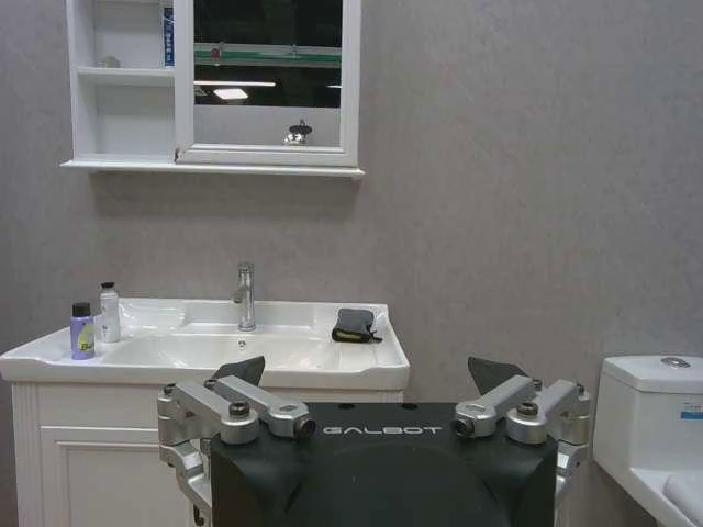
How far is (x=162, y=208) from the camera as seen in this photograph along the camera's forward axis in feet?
4.071

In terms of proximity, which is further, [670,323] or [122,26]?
[670,323]

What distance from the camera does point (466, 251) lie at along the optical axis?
1.274 meters

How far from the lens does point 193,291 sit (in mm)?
1274

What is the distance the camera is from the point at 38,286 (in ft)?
4.152

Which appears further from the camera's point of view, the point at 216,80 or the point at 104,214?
the point at 104,214

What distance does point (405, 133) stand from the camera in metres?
1.227

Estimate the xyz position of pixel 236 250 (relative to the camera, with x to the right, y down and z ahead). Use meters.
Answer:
(-0.324, -0.046, 1.260)

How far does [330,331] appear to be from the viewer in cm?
121.7

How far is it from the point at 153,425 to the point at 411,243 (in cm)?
81.4

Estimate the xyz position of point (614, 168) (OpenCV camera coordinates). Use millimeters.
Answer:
(787, -289, 1246)

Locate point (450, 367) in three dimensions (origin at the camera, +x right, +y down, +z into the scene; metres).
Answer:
(0.321, 0.311, 1.319)

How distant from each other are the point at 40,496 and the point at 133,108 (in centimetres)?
98.4

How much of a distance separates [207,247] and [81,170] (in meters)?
0.419

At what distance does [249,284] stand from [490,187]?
747 millimetres

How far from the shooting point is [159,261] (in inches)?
49.63

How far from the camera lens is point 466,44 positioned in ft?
3.932

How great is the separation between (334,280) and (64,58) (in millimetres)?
985

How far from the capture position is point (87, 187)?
4.037ft

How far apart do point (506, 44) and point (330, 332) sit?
95.6 centimetres
